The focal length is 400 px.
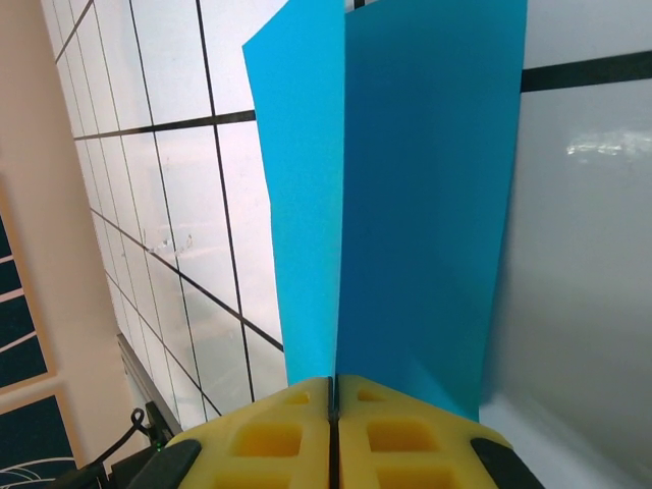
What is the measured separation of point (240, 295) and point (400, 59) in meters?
0.15

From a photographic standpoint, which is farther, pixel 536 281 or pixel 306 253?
pixel 306 253

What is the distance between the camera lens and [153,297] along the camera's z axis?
0.39 metres

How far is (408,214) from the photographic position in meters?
0.10

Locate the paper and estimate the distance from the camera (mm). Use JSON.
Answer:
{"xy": [408, 204], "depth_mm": 96}

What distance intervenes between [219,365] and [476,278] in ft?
0.71

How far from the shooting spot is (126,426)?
748 mm

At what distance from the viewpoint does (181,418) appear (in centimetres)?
41.4

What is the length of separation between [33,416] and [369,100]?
31.29 inches

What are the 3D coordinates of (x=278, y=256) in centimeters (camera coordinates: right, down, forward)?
(-1.8, 0.3, 15.4)

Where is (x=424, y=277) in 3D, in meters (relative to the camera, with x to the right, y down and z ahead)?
(0.024, 0.007, 0.098)

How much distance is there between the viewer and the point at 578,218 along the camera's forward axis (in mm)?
71

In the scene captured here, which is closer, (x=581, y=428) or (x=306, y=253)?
(x=581, y=428)

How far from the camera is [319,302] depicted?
13.5 centimetres

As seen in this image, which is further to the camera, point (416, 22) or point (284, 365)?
point (284, 365)

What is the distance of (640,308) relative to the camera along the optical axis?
67 mm

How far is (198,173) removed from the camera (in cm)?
21.4

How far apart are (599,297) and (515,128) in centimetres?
3.4
